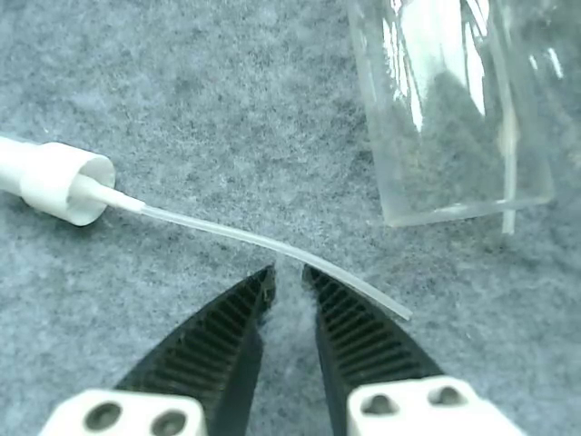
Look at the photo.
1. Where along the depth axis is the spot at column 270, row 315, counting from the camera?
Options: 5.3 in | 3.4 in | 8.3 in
5.3 in
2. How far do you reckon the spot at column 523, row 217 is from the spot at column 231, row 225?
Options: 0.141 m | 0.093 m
0.093 m
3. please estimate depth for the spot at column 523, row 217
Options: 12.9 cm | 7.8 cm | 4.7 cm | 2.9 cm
12.9 cm
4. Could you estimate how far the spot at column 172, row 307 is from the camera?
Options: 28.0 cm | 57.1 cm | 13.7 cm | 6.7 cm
13.7 cm
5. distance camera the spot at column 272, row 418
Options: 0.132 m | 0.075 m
0.132 m
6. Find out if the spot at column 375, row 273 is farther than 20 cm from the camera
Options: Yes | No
No
